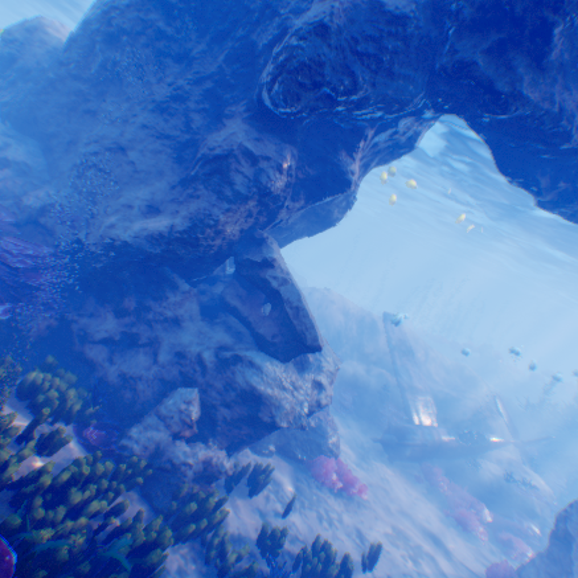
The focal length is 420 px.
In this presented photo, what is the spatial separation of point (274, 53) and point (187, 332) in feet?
20.9

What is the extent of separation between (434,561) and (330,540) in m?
3.22

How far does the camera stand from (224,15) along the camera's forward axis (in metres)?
9.83

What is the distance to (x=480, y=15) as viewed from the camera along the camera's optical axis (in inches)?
282

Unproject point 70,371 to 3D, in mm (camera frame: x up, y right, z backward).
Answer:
(-1614, -4359, -8797)

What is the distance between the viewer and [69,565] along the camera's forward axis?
5.43 metres

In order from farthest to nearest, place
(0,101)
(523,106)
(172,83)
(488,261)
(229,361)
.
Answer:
(488,261)
(0,101)
(172,83)
(229,361)
(523,106)

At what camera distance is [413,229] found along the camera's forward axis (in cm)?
6529

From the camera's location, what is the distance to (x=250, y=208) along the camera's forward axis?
32.5 feet

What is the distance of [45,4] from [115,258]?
35590mm

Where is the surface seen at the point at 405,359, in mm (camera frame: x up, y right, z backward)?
(-3458, 5871, -21260)

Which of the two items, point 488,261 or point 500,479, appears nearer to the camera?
point 500,479

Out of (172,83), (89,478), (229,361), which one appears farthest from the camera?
(172,83)

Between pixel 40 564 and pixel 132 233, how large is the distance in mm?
5981

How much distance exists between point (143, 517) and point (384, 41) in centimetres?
960

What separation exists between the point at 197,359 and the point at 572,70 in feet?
31.4

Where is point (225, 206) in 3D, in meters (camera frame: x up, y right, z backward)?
(1.83, -1.38, -9.29)

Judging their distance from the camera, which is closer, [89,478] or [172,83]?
[89,478]

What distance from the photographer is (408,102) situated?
8.53m

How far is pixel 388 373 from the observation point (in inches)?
861

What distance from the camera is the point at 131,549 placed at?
6.41 metres

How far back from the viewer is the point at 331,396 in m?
11.7

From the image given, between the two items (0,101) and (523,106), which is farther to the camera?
(0,101)
